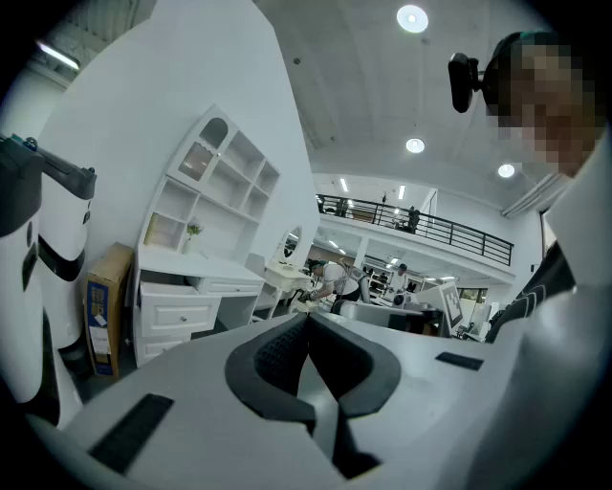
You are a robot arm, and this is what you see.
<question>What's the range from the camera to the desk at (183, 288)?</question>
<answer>0.75 m</answer>
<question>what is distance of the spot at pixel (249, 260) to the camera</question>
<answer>1.87 m</answer>
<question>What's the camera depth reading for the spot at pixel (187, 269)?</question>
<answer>0.76 m</answer>
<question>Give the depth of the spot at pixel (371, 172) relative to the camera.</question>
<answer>5.08 m</answer>
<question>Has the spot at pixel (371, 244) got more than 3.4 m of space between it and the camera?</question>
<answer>Yes</answer>
